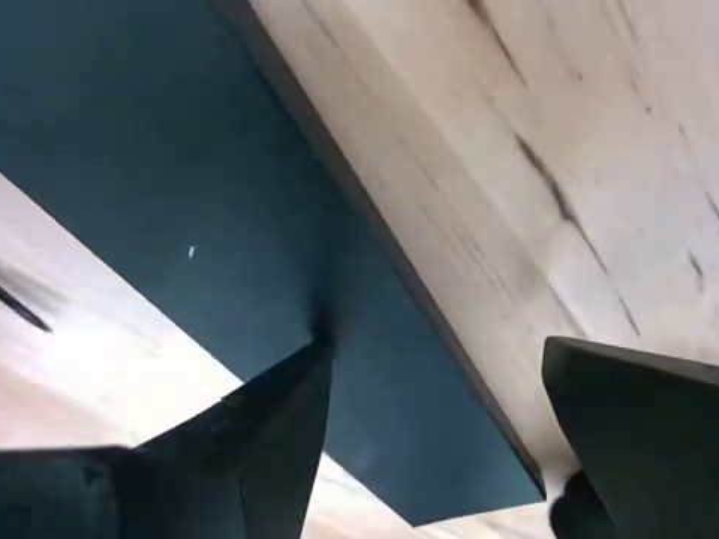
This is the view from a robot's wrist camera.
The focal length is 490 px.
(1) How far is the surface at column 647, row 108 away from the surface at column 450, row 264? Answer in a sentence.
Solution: The surface at column 647, row 108 and the surface at column 450, row 264 sit about 4.5 centimeters from each other.
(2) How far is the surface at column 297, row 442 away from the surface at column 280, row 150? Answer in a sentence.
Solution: The surface at column 297, row 442 and the surface at column 280, row 150 sit about 4.8 centimeters from each other.
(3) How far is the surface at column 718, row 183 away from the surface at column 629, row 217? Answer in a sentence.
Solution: The surface at column 718, row 183 and the surface at column 629, row 217 sit about 1.6 centimeters from each other.
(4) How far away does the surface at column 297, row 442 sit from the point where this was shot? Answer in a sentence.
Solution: The camera sees the surface at column 297, row 442 at a depth of 8.0 centimeters.
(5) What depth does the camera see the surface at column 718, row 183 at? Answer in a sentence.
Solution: From the lens, the surface at column 718, row 183 is about 8.4 centimeters away.
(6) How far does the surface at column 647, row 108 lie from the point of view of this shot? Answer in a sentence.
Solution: The z-distance from the camera to the surface at column 647, row 108 is 7.6 centimeters.
